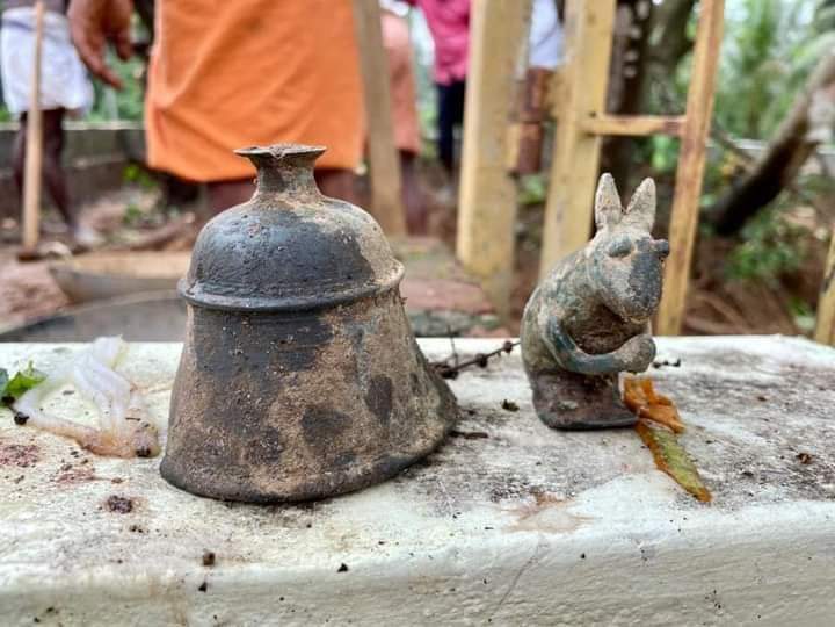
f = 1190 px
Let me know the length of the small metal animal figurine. About 0.100 m.
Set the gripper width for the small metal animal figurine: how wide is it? About 0.047 m.
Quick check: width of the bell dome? About 0.068 m.
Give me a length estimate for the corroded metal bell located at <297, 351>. About 0.125 m.
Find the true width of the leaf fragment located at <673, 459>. About 0.012 m.
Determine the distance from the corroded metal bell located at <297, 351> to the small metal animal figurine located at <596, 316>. About 0.114 m.
